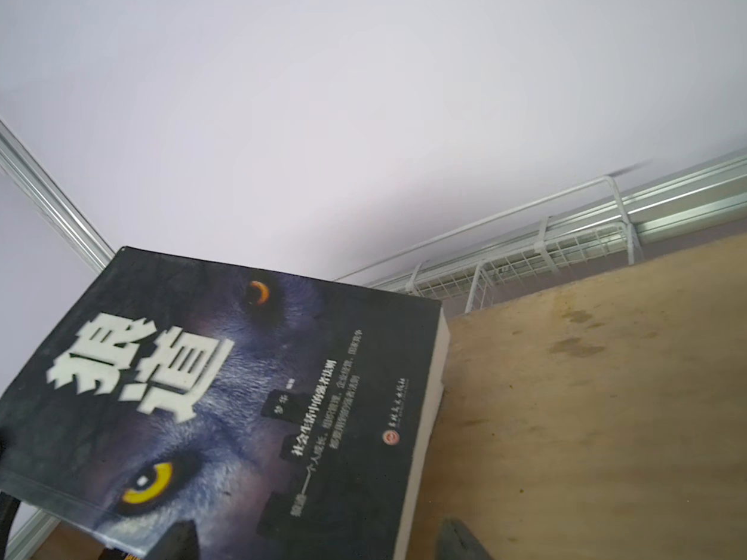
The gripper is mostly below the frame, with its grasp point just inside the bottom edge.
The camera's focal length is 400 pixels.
### How far forward is the black wolf-eye book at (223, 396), measured from the fingertips along where the gripper points?
3.3 in

### Left or right of the claw is the black wolf-eye book?
left

